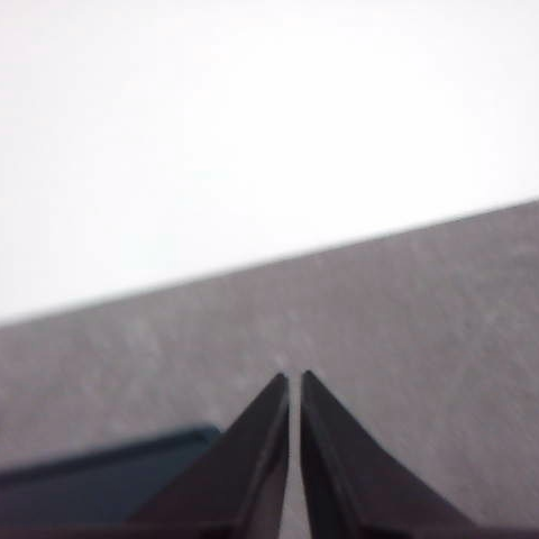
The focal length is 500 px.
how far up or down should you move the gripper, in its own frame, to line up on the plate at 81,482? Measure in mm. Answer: 237 mm down
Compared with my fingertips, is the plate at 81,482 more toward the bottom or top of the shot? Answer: bottom
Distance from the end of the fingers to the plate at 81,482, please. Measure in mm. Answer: around 363 mm
